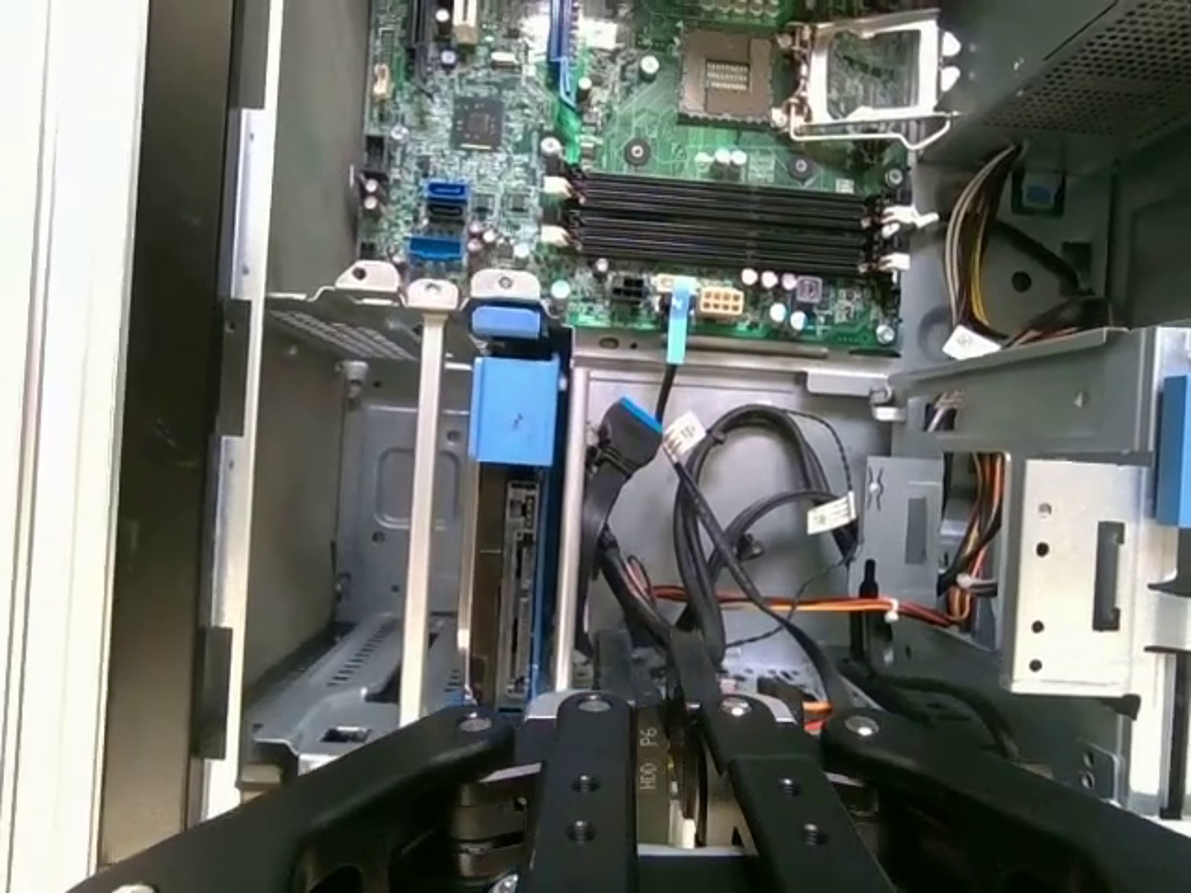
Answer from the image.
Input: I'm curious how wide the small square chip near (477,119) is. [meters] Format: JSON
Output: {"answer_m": 0.021}
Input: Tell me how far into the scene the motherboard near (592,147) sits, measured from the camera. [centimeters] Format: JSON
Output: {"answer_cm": 32.8}
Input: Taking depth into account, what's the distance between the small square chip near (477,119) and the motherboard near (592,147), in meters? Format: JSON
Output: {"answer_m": 0.052}
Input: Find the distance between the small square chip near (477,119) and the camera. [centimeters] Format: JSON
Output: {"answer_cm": 32.4}
